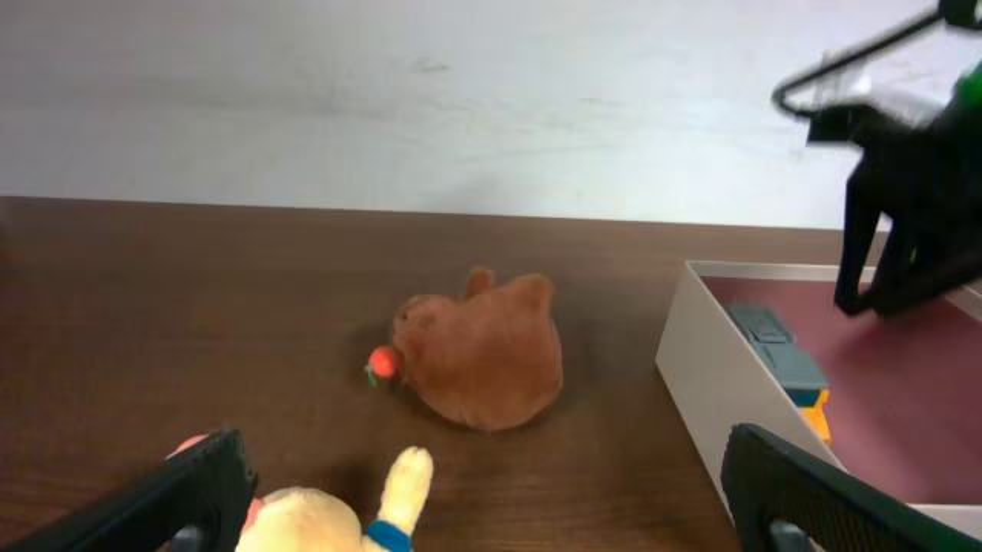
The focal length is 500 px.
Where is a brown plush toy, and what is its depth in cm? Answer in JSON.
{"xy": [476, 358], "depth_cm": 29.7}
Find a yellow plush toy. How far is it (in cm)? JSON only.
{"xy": [304, 522], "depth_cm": 19.8}
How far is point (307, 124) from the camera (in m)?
0.566
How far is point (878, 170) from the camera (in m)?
0.238
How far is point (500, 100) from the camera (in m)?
0.562
